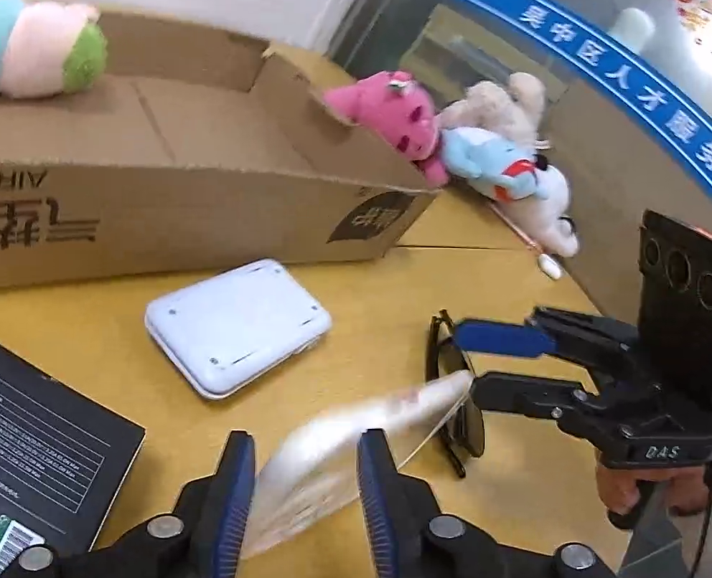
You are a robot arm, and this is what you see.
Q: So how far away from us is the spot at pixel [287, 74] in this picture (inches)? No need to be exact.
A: 20 inches
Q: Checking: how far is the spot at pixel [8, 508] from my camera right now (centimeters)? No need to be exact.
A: 9 centimeters
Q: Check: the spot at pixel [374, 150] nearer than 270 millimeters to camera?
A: No
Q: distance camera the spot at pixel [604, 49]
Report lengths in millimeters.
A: 701 millimeters
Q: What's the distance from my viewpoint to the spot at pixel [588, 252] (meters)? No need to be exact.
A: 0.80 meters
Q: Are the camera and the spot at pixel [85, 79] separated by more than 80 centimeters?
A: No
